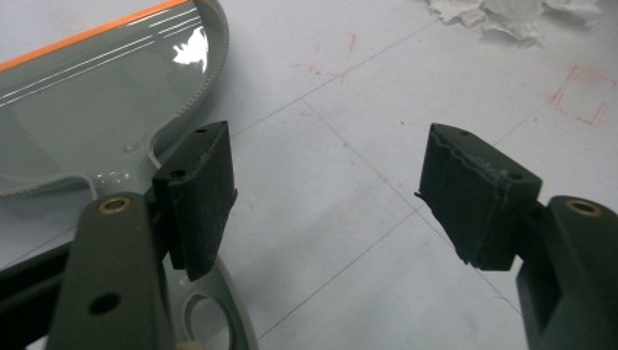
The image puts the spot at pixel x=540, y=123 at a depth of 17.5 centimetres.
The image puts the spot at pixel x=435, y=94 at a depth of 18.8 centimetres.
The image puts the spot at pixel x=270, y=51 at a depth of 20.9 centimetres.
